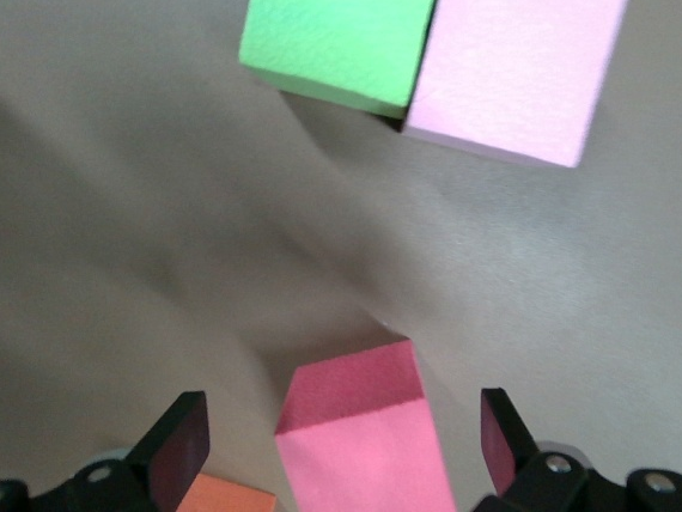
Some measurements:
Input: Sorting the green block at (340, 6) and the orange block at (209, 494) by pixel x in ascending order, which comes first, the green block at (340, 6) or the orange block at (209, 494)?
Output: The orange block
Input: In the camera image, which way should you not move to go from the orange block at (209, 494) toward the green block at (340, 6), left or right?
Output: Left
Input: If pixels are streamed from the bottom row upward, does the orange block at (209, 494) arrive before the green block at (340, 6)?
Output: Yes
